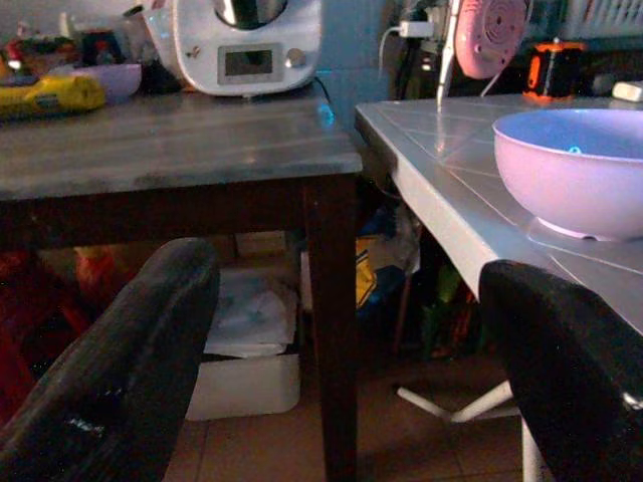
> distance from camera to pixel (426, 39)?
31.6 inches
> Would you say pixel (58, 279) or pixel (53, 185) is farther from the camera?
pixel (58, 279)
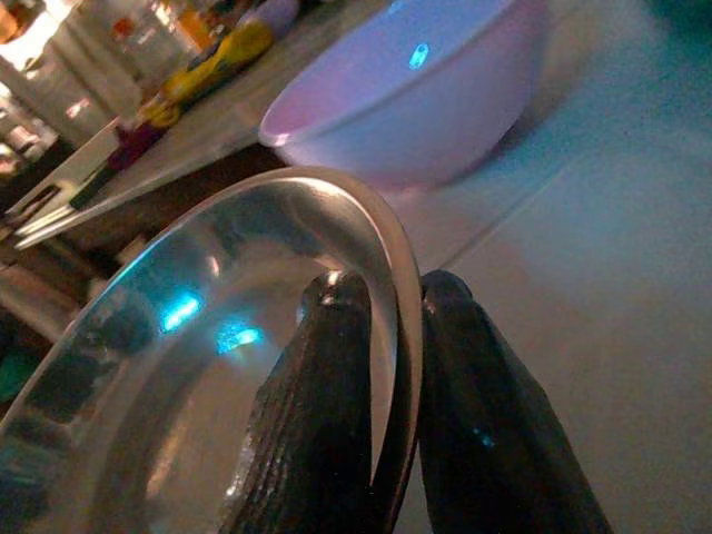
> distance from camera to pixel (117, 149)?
36.9 inches
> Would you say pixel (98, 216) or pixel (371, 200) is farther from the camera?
pixel (98, 216)
